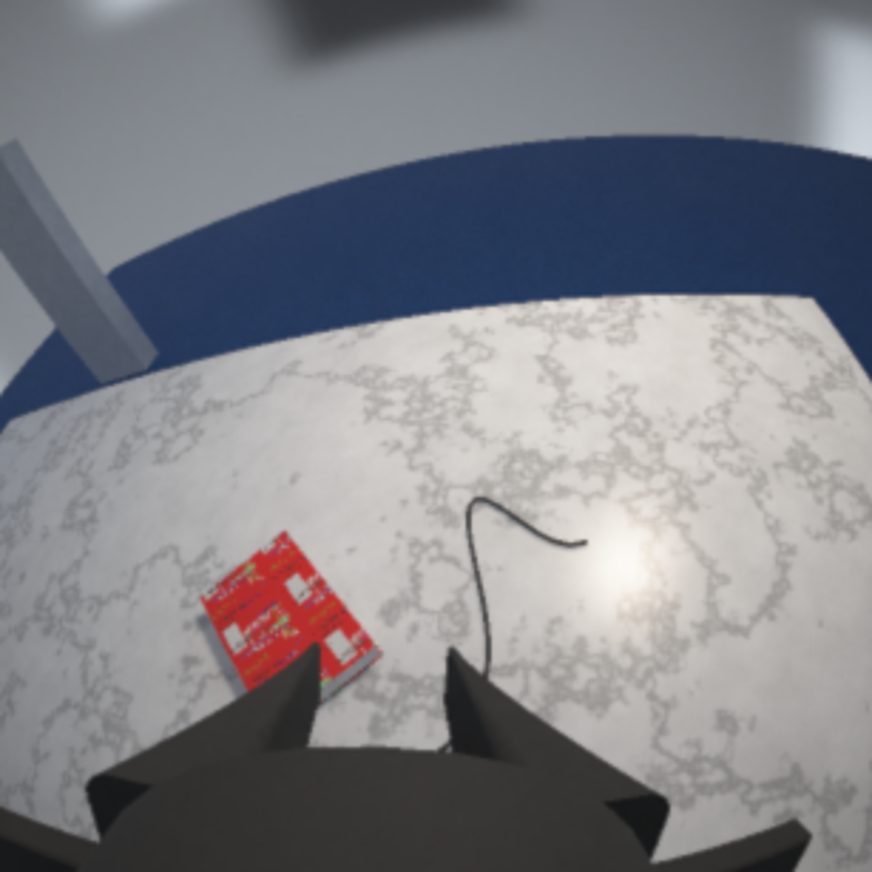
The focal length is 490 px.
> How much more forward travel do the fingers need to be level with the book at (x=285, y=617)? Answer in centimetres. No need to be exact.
30
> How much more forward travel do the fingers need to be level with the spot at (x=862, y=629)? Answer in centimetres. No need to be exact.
14
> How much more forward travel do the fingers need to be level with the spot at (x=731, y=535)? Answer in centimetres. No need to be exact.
25
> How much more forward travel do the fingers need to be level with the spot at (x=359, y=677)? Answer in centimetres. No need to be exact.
27
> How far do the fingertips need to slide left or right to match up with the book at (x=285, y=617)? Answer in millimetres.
94 left
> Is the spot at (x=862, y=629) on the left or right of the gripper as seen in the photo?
right
